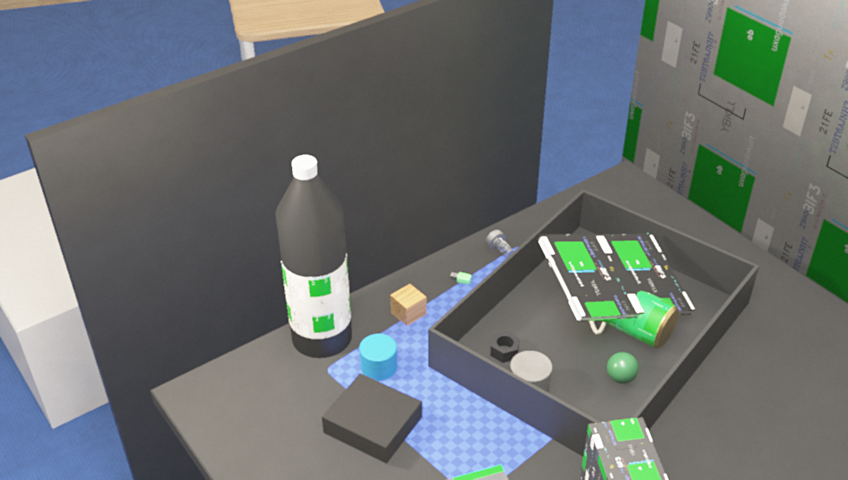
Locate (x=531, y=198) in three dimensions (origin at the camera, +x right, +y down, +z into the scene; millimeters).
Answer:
(225, -87, 2098)

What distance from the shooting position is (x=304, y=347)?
142.0 cm

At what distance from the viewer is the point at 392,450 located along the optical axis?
50.59 inches

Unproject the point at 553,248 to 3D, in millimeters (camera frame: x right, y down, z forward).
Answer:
(182, 12, 1408)

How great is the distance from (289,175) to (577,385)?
1.967 ft

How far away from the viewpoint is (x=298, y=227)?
1.276m

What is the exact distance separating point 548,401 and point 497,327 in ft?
0.696

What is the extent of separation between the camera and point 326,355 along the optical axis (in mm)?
1424

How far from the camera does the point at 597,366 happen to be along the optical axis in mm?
1407

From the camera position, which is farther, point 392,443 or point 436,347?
point 436,347

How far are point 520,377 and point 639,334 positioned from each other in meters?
0.214

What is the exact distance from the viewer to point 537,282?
154.1cm

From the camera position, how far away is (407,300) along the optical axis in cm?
146.2

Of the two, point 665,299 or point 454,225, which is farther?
point 454,225

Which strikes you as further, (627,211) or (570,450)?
(627,211)

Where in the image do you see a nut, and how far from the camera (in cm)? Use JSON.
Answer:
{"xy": [504, 341], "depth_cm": 143.3}

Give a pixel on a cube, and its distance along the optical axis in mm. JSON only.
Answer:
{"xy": [408, 304], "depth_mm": 1455}

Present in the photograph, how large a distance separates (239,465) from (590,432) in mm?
458

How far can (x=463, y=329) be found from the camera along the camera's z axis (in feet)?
4.737
